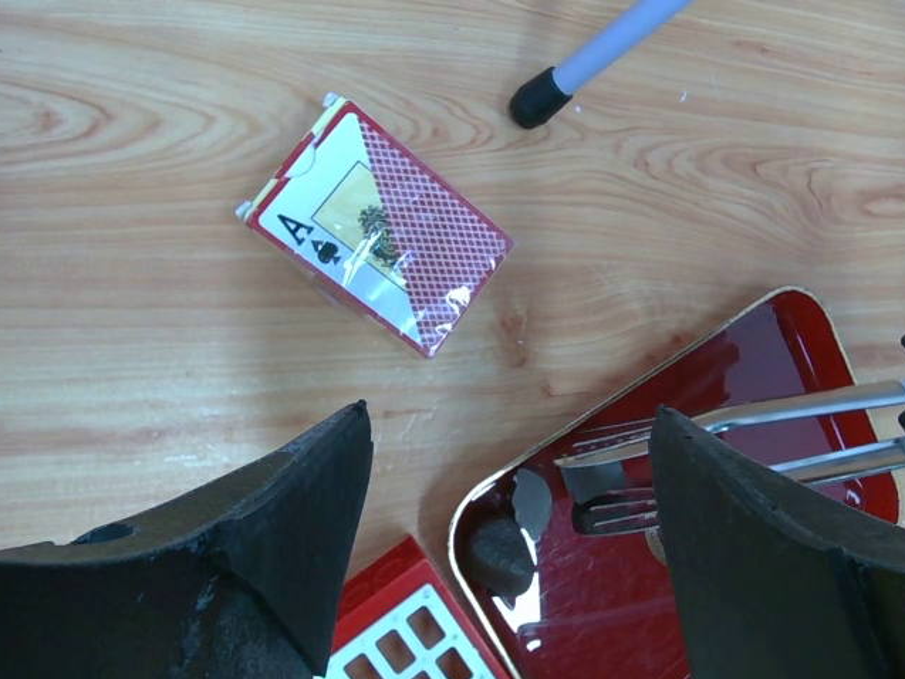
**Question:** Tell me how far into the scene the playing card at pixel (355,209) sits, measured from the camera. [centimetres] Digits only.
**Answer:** 24.6

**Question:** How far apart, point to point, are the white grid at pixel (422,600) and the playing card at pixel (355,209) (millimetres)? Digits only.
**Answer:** 158

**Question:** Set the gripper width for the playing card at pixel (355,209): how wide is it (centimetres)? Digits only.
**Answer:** 6.4

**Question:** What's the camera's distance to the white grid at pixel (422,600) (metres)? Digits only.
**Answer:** 0.242

